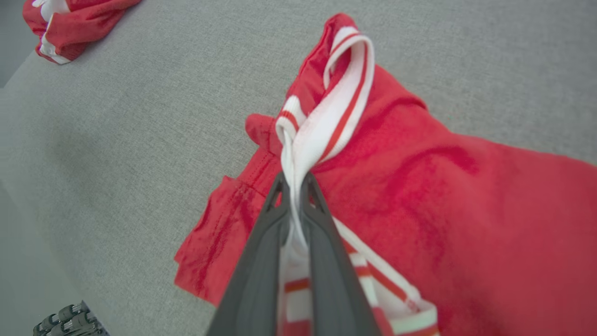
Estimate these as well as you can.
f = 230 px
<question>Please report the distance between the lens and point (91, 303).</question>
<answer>168 mm.</answer>
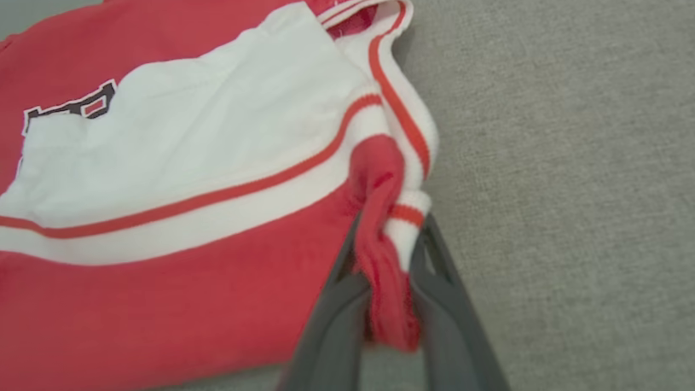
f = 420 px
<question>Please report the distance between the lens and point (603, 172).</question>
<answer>136 mm.</answer>
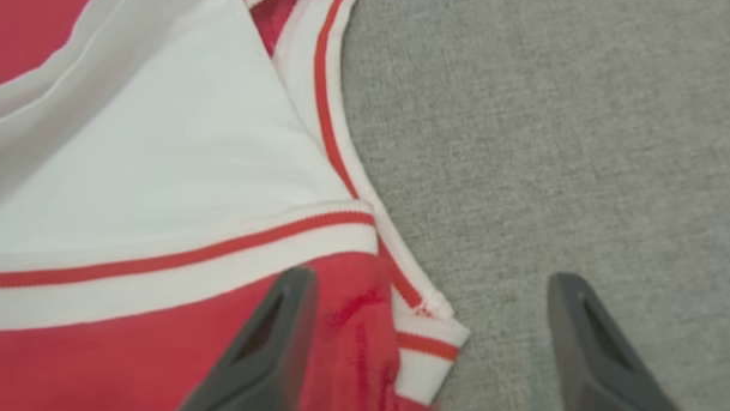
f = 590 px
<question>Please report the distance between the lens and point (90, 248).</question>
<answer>155 mm.</answer>
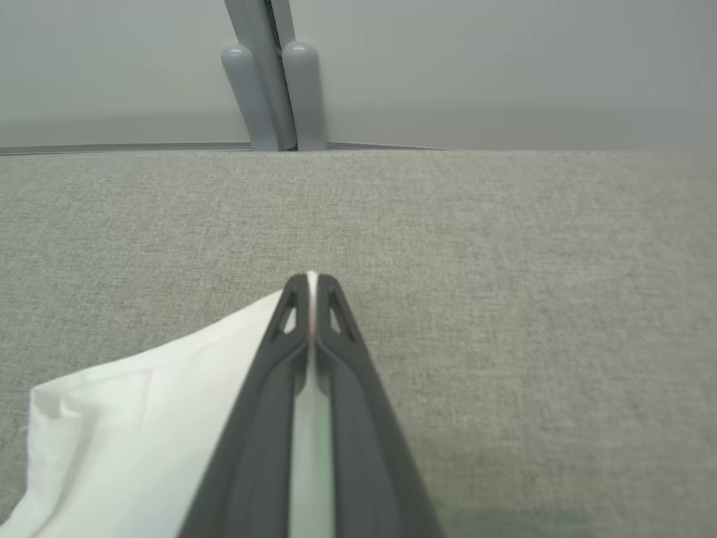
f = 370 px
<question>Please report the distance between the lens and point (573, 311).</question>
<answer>146 mm.</answer>
